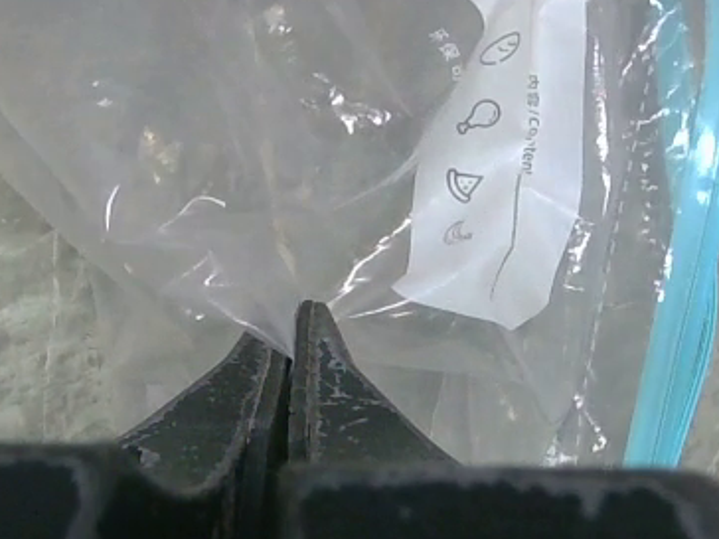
- Guess how far the surface at (176, 297) is from the lens. [centimetres] No need to be exact.
- roughly 22 centimeters
- Guess how far the surface at (344, 417) is from the lens. [centimetres] No need to be exact.
- roughly 9 centimeters
- Guess how far the surface at (362, 287) is from the lens. [centimetres] No need to be exact.
- roughly 24 centimeters
- Guess how far the surface at (344, 435) is from the lens. [centimetres] No need to be exact.
- roughly 9 centimeters
- Guess how far the surface at (366, 160) is from the lens. [centimetres] No need to be exact.
- roughly 25 centimeters
- Guess how far the surface at (322, 340) is from the lens. [centimetres] No need to be exact.
- roughly 13 centimeters
- How far does the surface at (708, 441) lie from the point of view of this shot? [centimetres] No need to be exact.
- roughly 30 centimeters
